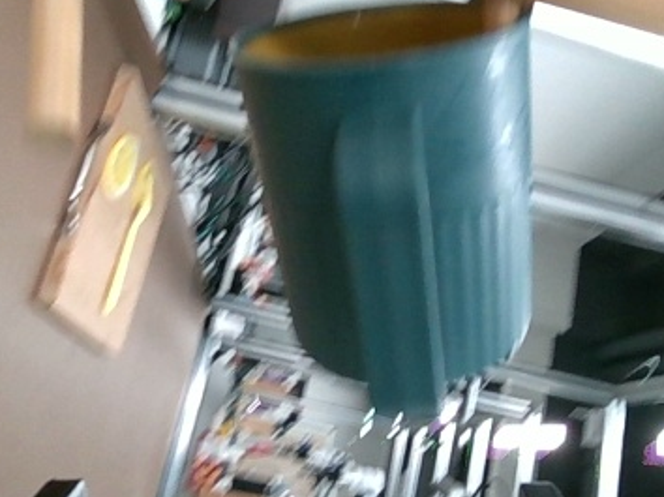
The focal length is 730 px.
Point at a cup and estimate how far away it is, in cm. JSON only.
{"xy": [387, 113], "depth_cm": 15.4}
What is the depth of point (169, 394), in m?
1.602
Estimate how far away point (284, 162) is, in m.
0.169
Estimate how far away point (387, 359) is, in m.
0.178
